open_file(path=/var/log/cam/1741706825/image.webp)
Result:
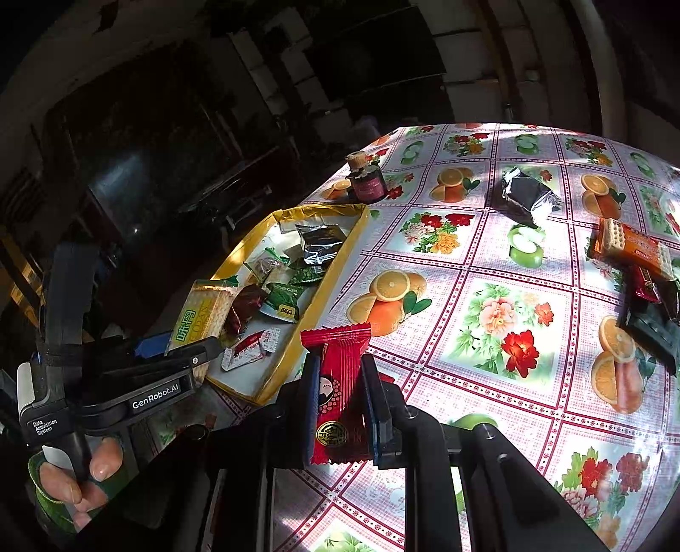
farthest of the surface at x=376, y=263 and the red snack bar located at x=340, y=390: surface at x=376, y=263
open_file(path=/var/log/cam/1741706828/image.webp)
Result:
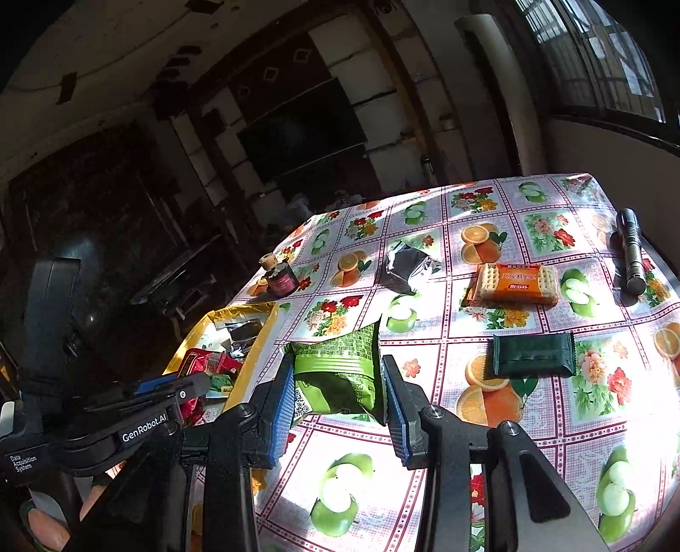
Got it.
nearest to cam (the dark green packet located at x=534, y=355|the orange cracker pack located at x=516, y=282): dark green packet
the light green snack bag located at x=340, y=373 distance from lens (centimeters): 10.2
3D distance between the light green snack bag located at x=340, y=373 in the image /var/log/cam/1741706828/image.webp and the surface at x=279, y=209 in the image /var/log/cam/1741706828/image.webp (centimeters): 301.9
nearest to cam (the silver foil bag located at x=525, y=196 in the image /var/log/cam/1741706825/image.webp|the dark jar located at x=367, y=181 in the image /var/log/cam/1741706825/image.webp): silver foil bag
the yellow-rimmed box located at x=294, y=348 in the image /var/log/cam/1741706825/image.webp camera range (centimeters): 23.2
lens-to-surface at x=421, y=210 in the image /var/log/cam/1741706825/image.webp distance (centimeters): 36.0
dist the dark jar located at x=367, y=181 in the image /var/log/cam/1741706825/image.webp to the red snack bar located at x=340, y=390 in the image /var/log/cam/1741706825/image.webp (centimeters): 38.3
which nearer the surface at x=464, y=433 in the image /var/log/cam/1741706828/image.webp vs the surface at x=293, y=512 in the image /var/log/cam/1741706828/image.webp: surface at x=464, y=433 in the image /var/log/cam/1741706828/image.webp
